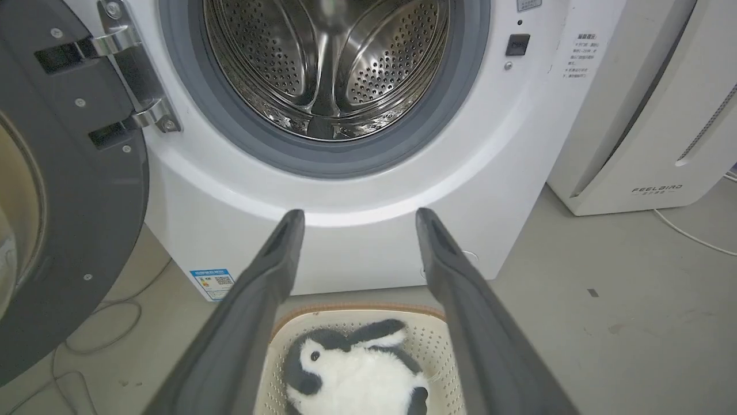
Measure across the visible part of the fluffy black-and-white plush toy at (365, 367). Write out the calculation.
Real size: about 20.0 cm
Endpoints: (284, 367), (419, 367)
Size in pixels = 419 - 284 = 135 px
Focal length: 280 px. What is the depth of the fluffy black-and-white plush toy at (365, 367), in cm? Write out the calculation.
Depth = focal length * real size / size in pixels = 280 * 20.0 / 135 = 41.5 cm
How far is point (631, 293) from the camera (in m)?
0.584
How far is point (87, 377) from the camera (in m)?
0.503
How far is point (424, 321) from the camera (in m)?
0.434
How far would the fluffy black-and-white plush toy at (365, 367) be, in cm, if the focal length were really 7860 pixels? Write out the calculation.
Depth = focal length * real size / size in pixels = 7860 * 20.0 / 135 = 1164.4 cm
